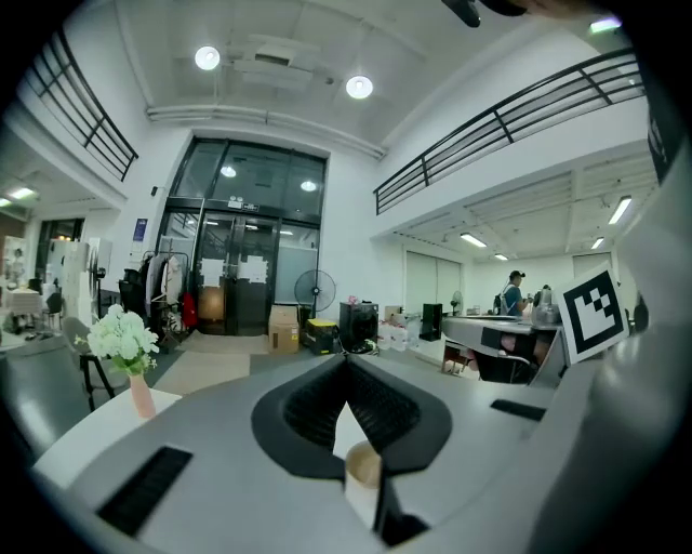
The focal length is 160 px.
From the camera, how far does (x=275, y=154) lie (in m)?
3.926

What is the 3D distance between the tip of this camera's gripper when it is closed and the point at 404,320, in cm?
450.0

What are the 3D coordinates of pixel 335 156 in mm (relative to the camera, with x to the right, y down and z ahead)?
(-312, -3584, 4316)

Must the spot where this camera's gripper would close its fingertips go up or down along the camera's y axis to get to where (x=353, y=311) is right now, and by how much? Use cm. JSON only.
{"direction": "down", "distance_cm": 66.9}

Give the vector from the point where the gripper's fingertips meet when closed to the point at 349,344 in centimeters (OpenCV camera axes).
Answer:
(6.7, 135.4, 307.5)

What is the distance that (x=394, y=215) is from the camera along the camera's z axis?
3.778 m

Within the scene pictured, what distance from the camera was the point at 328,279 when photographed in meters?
3.976

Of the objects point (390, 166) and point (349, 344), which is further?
point (390, 166)

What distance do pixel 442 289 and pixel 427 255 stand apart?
5.326 feet

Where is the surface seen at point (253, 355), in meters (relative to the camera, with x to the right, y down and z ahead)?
(-1.657, 1.438, 2.552)

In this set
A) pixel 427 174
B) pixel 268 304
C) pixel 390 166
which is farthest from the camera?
pixel 390 166

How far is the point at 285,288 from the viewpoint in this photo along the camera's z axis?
12.795ft

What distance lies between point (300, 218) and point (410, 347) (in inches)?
174.48

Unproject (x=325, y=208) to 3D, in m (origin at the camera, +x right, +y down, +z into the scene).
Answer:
(-0.526, -1.756, 4.107)

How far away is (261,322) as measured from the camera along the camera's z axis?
3577 mm

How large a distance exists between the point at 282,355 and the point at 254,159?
501.1cm

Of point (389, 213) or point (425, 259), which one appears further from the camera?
point (425, 259)

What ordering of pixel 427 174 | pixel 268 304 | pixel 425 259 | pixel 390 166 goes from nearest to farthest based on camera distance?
pixel 427 174
pixel 268 304
pixel 390 166
pixel 425 259

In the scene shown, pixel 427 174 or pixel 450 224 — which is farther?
pixel 450 224

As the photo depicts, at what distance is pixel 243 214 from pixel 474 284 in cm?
974.5

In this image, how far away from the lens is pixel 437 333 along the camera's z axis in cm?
496.3

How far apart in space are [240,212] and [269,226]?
0.799 meters

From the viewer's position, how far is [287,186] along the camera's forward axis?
4.070m

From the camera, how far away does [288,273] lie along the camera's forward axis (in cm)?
393.8

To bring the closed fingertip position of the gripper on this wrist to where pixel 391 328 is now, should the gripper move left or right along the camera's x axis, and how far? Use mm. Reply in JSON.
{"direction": "right", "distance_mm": 1047}

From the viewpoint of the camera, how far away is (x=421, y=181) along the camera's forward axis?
3136 millimetres

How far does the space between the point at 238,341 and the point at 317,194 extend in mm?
4288
